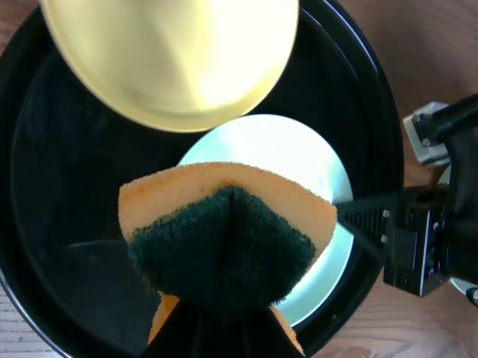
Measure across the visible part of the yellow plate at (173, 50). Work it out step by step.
Actual span ≈ 15.7 cm
Edges: (69, 66), (284, 66)
Span in the image = 284 − 69 = 215 px
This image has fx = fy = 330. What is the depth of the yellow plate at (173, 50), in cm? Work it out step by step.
Distance from the camera = focal length × actual span ÷ span in the image = 330 × 15.7 ÷ 215 = 24.1 cm
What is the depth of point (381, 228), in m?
0.271
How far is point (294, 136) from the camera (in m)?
0.295
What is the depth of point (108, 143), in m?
0.247
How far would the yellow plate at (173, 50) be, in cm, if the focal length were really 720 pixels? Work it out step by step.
Distance from the camera = focal length × actual span ÷ span in the image = 720 × 15.7 ÷ 215 = 52.6 cm
